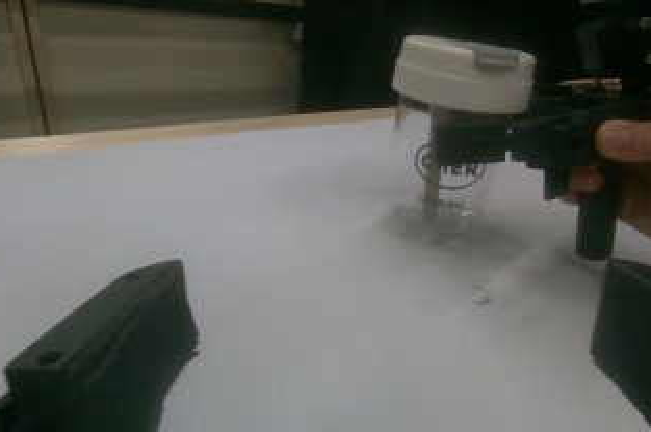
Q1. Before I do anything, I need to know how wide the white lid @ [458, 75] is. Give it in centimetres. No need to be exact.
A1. roughly 4 centimetres

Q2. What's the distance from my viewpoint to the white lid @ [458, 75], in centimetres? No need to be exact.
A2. roughly 25 centimetres

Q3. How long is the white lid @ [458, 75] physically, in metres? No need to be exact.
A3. roughly 0.08 metres

